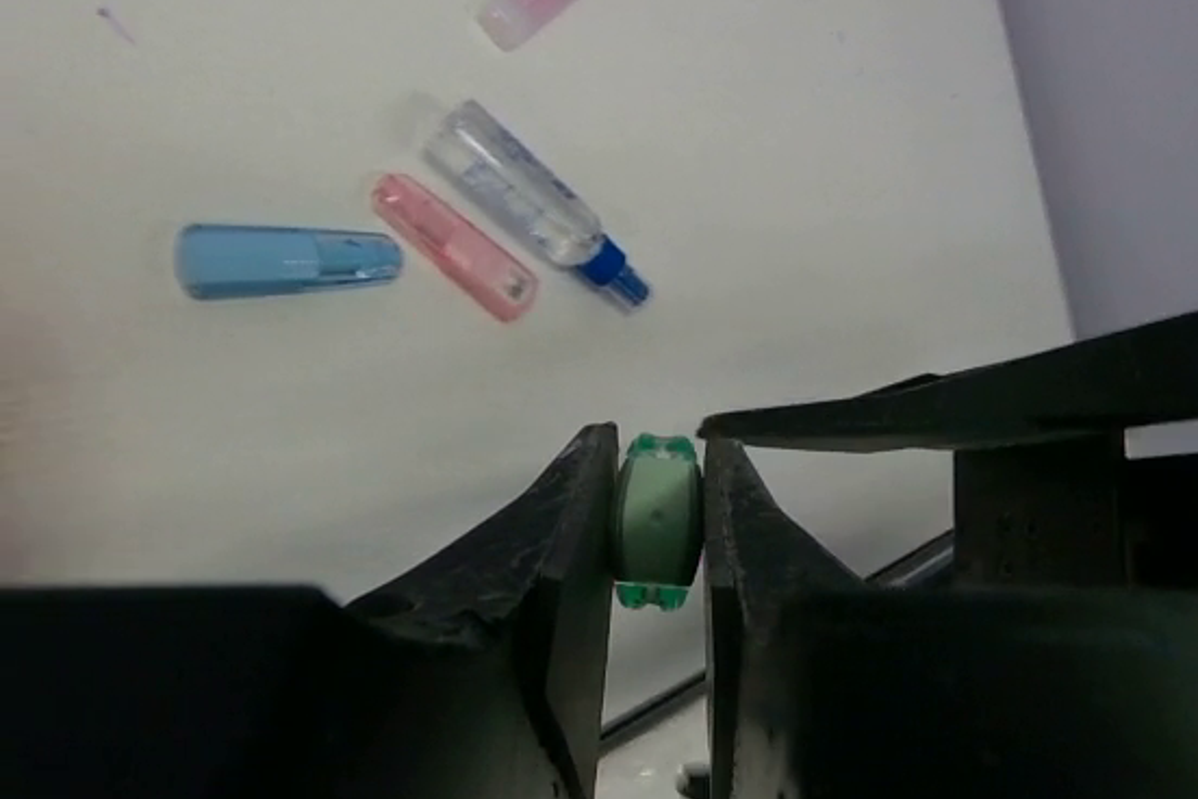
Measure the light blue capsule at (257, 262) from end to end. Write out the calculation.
Actual size ≈ 8.5 cm
Opposite edges: (176, 262), (402, 262)
Apparent size = 402 - 176 = 226 px
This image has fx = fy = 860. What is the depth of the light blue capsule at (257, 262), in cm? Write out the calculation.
Distance = focal length × actual size / apparent size = 860 × 8.5 / 226 = 32.3 cm
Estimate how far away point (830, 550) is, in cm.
53.5
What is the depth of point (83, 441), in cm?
29.0
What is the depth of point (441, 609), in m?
0.071
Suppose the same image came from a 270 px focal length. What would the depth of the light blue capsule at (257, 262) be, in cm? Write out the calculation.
Distance = focal length × actual size / apparent size = 270 × 8.5 / 226 = 10.2 cm
